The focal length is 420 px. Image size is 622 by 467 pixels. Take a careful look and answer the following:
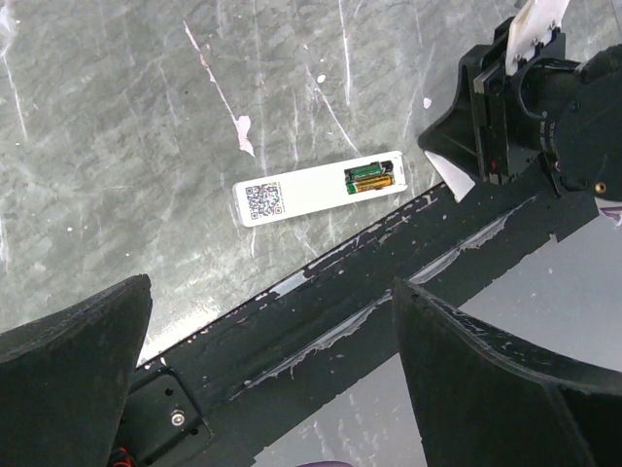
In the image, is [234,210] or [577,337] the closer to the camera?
[234,210]

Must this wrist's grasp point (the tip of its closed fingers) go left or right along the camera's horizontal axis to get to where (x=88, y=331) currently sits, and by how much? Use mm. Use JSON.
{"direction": "left", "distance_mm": 40}

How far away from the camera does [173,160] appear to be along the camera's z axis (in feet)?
1.051

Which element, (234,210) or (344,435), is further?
(344,435)

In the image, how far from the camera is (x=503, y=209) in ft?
1.424

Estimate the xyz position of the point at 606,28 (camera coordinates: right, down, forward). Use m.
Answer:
(0.319, -0.221, 0.469)

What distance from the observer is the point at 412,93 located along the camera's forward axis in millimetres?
390

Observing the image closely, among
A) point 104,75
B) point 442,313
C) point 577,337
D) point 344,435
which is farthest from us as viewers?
point 577,337

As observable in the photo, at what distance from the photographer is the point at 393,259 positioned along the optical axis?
393mm

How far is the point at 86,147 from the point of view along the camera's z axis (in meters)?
0.298

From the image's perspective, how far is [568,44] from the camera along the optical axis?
0.451 m

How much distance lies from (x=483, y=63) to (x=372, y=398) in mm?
291

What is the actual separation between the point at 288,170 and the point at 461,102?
141mm

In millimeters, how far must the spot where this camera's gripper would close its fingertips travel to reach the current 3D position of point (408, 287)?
48

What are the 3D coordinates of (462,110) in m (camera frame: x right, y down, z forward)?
(0.109, -0.089, 0.311)

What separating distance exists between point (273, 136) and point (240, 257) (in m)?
0.103

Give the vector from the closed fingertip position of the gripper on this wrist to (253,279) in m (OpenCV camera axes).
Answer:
(-0.034, 0.020, 0.200)

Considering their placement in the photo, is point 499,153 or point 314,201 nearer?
point 499,153

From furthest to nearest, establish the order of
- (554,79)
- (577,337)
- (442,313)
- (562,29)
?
(577,337), (562,29), (554,79), (442,313)

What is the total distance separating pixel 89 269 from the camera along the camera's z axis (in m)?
0.304

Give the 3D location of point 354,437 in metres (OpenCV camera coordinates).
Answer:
(0.039, 0.188, 0.387)

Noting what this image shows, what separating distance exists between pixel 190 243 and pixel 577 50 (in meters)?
0.446

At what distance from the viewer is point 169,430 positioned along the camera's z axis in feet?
1.067

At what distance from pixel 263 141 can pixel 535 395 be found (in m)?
0.305

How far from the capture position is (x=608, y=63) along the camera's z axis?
243mm

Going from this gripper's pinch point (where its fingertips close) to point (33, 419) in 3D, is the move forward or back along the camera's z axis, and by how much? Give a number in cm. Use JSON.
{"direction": "back", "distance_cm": 7.0}
